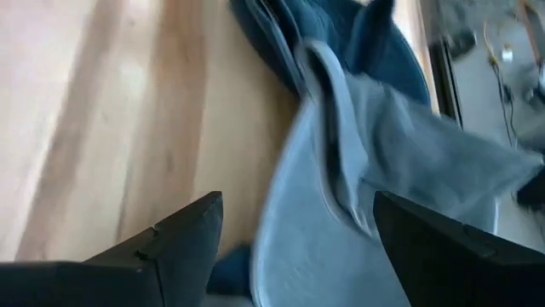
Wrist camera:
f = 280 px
Query: How far apart are the grey brim @ 374,170 and pixel 400,292 in real space, point to point?
Result: About 9.4 centimeters, straight-line.
Query: Tell which is farther away: the grey brim @ 374,170 or pixel 165,137.
Result: The farther one is the grey brim @ 374,170.
Query: What's the distance to pixel 400,292 from the camera position?
Result: The camera is 18.6 centimeters from pixel 400,292.
Query: i need the depth for pixel 498,94
Result: Its depth is about 267.6 centimeters.
Query: Looking at this photo, what's the depth of pixel 409,256?
Result: Maybe 8.4 centimeters.
Query: What's the depth of pixel 236,277 in this frame?
Result: I'd say 15.7 centimeters.
Query: Depth of pixel 512,223 from the viewer?
Result: The camera is 209.4 centimeters from pixel 512,223.
